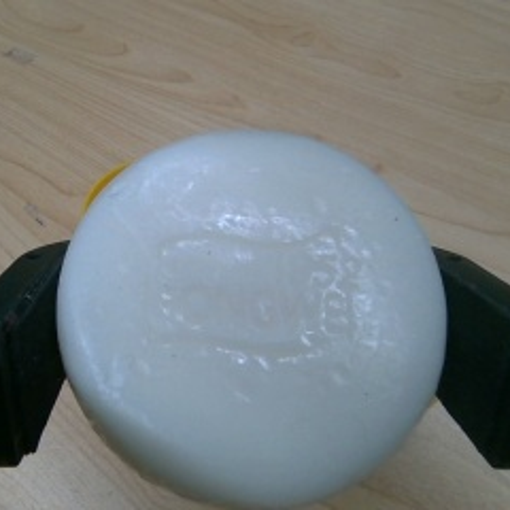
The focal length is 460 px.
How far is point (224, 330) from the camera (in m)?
0.07
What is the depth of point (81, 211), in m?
0.23
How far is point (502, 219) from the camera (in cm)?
19.8
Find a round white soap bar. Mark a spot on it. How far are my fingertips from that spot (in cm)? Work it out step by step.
Where the fingertips would meet: at (235, 281), depth ≈ 11.2 cm
Round white soap bar: at (251, 317), depth ≈ 6.9 cm
Ahead = object depth - fingertip depth = 6.9 - 11.2 = -4.3 cm
Right of the fingertips ≈ -0.1 cm
Down from the fingertips ≈ 0.3 cm
Total distance = √(ahead² + right² + down²) = √((-4.3)² + (-0.1)² + 0.3²) = 4.3 cm
